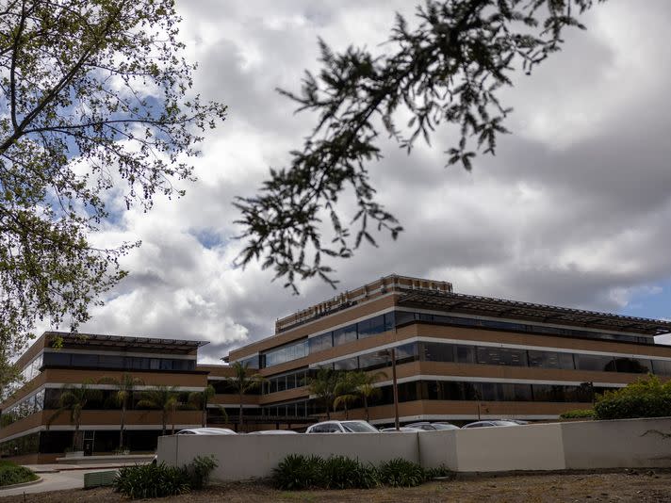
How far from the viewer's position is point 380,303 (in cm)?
5106

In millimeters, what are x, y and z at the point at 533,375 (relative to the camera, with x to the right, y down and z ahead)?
(16752, 10466, 51194)

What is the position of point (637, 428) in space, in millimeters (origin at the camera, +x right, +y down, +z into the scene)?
(8975, 5251, 18039)

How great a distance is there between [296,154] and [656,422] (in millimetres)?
16496

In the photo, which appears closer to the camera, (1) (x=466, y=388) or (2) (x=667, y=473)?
(2) (x=667, y=473)

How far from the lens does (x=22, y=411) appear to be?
54997mm

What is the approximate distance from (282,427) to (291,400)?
352cm

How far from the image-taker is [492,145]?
5605 mm

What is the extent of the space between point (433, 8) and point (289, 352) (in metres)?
59.9

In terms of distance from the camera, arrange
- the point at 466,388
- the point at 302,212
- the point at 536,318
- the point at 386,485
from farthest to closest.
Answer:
the point at 536,318 > the point at 466,388 > the point at 386,485 > the point at 302,212

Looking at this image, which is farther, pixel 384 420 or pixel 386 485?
pixel 384 420

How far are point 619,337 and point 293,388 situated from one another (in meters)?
34.8

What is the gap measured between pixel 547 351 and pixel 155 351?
35901 millimetres

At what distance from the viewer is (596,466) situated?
61.1 feet

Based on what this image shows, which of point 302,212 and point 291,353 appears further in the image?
point 291,353

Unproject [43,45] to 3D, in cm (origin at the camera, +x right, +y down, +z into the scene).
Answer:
(-727, -513, 1501)

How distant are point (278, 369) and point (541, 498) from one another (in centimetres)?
5350

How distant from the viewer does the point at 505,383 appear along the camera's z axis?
49265mm

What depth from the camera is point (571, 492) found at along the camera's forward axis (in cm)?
1356

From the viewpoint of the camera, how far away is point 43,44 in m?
15.0

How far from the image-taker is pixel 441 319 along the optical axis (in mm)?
52010

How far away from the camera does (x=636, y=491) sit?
12.8 m

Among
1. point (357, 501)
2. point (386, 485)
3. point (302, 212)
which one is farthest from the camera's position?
point (386, 485)
